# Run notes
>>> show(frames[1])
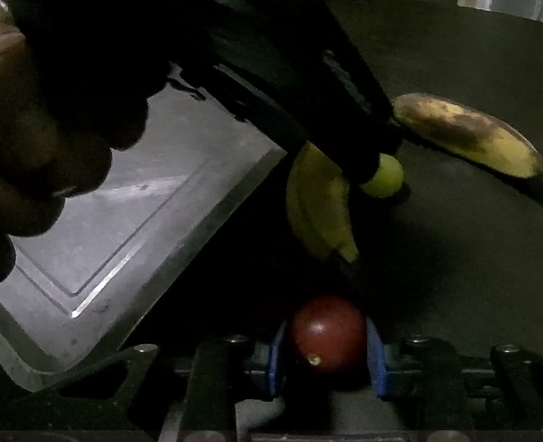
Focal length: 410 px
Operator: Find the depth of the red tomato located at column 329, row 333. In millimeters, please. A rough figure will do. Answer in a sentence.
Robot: The image puts the red tomato located at column 329, row 333 at a depth of 129 millimetres.
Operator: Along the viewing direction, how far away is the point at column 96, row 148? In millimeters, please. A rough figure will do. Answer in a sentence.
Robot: The camera is separated from the point at column 96, row 148 by 119 millimetres.
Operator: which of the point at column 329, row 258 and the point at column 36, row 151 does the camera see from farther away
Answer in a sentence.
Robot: Between the point at column 36, row 151 and the point at column 329, row 258, the one that lies farther from the camera is the point at column 329, row 258.
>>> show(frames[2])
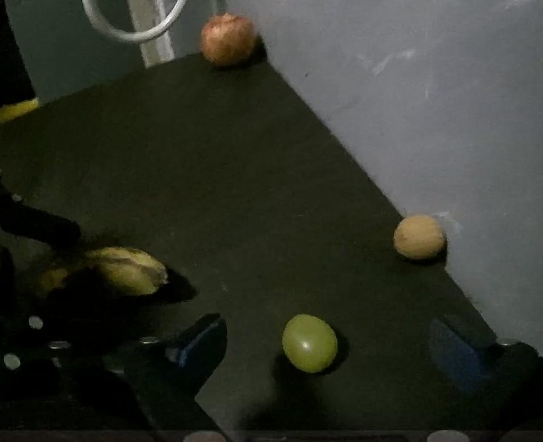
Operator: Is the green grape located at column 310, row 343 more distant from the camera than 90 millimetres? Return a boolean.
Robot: true
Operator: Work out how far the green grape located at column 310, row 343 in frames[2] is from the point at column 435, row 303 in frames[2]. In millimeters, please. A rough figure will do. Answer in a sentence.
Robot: A string stretched from the green grape located at column 310, row 343 in frames[2] to the point at column 435, row 303 in frames[2] would measure 76 millimetres.
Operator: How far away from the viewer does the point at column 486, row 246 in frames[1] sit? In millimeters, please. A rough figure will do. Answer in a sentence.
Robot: The distance from the camera to the point at column 486, row 246 in frames[1] is 192 millimetres.
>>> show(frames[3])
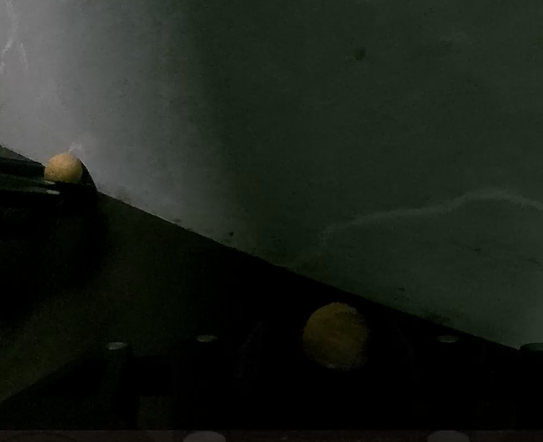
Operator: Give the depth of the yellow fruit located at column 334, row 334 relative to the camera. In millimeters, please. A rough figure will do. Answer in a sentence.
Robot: The yellow fruit located at column 334, row 334 has a depth from the camera of 136 millimetres.
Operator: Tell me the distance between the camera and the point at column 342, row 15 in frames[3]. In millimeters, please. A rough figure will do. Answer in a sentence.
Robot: The z-distance from the camera to the point at column 342, row 15 in frames[3] is 118 millimetres.
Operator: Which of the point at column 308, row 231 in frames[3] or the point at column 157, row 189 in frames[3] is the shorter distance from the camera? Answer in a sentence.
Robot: In the comparison between the point at column 308, row 231 in frames[3] and the point at column 157, row 189 in frames[3], the closer to the camera is the point at column 308, row 231 in frames[3].
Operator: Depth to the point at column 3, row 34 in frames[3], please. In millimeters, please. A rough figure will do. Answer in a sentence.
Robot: The camera sees the point at column 3, row 34 in frames[3] at a depth of 225 millimetres.
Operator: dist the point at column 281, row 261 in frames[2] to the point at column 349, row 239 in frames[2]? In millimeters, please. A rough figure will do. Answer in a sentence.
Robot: distance from the point at column 281, row 261 in frames[2] to the point at column 349, row 239 in frames[2] is roughly 43 millimetres
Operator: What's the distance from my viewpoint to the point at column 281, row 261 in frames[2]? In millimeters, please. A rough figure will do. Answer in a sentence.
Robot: In camera coordinates, the point at column 281, row 261 in frames[2] has a depth of 244 millimetres.
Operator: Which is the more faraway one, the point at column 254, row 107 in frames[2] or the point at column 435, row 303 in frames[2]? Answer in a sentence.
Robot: Of the point at column 254, row 107 in frames[2] and the point at column 435, row 303 in frames[2], the one sitting further away is the point at column 254, row 107 in frames[2].
